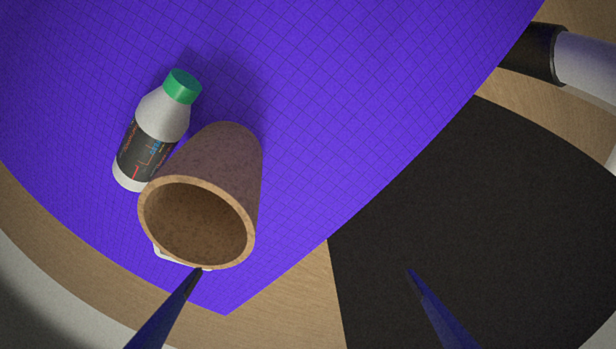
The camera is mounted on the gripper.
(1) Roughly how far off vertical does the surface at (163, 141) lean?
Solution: 49°
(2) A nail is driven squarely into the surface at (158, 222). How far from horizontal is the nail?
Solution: 0°
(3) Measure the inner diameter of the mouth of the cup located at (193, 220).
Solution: 0.07 m
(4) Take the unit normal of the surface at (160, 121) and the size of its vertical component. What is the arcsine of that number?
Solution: 60°
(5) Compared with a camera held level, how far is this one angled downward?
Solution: 59°
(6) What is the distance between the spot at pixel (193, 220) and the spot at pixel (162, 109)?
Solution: 0.09 m
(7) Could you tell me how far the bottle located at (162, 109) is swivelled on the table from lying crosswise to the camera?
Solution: 44°
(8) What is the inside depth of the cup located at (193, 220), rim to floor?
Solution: 0.10 m
